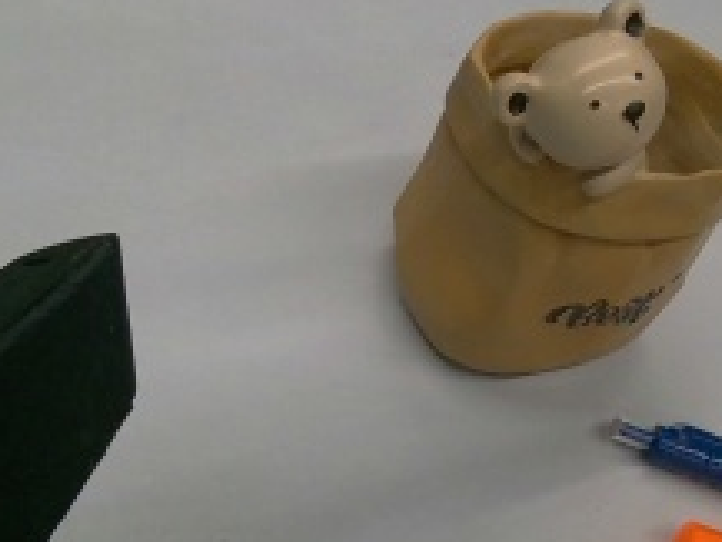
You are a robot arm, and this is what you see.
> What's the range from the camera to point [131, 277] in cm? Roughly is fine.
Approximately 21 cm
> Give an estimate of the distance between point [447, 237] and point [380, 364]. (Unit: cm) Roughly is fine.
Approximately 4 cm
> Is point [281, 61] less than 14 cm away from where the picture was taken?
No
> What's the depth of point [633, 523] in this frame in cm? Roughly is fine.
Approximately 18 cm
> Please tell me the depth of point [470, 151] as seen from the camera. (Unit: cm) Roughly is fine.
Approximately 17 cm
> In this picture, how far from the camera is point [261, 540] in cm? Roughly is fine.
Approximately 17 cm
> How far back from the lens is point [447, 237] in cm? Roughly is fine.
Approximately 18 cm
